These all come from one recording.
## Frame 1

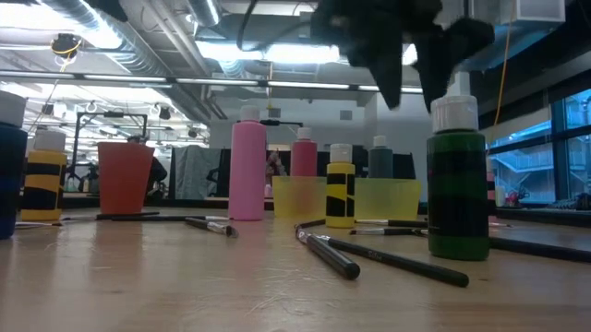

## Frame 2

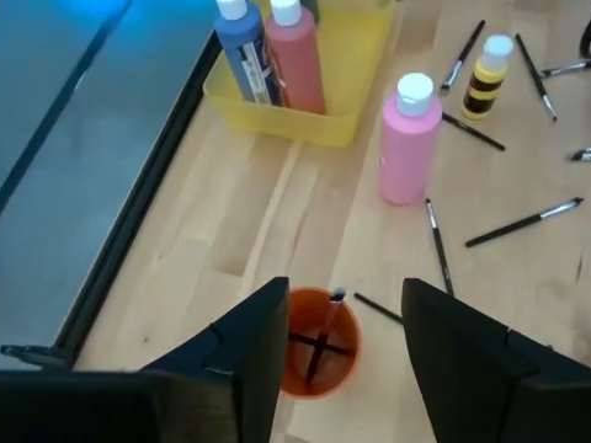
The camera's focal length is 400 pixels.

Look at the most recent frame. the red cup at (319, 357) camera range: 35 cm
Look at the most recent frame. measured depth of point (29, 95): 188 cm
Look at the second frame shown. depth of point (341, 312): 31 cm
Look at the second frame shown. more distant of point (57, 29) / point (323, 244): point (57, 29)
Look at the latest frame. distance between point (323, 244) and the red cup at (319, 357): 13 cm
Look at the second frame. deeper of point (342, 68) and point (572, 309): point (342, 68)
